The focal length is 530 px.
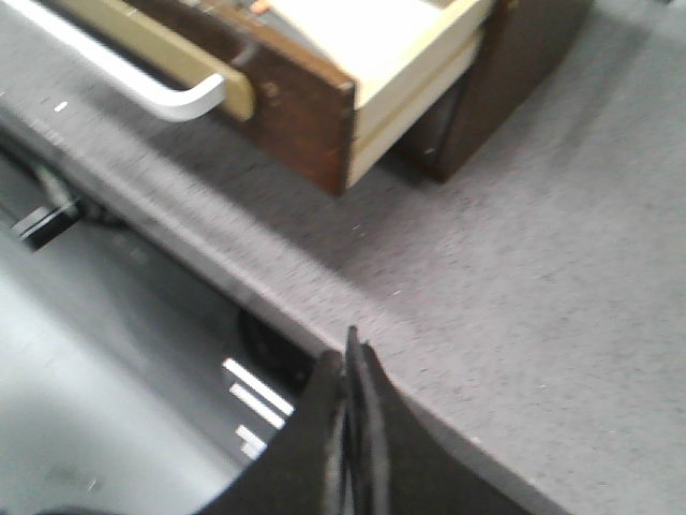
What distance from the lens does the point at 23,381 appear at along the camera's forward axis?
46.62 inches

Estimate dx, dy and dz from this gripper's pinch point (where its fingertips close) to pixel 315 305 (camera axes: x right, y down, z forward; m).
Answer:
(-0.020, 0.011, 0.258)

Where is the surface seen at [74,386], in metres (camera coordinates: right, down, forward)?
(-0.590, 0.315, 1.185)

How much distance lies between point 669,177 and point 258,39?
0.412m

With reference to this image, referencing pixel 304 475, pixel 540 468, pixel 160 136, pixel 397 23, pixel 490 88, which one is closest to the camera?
pixel 304 475

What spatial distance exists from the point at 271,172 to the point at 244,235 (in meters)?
0.068

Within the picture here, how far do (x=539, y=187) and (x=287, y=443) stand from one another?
43.1cm

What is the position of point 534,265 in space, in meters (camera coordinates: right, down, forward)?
(0.151, 0.016, 0.411)

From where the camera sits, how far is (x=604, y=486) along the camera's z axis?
0.320m

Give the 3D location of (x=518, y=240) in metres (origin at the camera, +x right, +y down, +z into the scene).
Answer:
(0.143, -0.003, 0.424)

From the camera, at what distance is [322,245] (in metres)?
0.404

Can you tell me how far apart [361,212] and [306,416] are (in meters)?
0.346

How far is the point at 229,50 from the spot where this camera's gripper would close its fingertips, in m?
0.204

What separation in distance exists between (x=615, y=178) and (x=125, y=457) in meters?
1.063

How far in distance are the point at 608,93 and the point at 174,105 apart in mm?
461

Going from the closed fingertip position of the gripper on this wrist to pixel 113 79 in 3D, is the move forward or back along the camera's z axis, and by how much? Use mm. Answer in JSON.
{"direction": "forward", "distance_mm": 168}

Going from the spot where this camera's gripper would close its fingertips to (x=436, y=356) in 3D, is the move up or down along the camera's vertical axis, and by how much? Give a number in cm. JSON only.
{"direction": "down", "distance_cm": 4.4}

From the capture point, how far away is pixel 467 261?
408 millimetres

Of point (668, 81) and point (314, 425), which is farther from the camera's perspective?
point (668, 81)

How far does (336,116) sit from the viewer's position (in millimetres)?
245

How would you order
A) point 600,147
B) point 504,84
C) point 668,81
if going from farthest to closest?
point 668,81 → point 600,147 → point 504,84

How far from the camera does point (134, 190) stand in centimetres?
41.9

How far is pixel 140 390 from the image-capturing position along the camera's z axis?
3.917 ft

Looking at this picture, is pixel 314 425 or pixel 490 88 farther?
pixel 490 88

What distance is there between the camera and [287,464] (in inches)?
2.83

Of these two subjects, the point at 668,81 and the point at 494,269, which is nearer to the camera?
the point at 494,269

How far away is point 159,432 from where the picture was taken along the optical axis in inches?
44.90
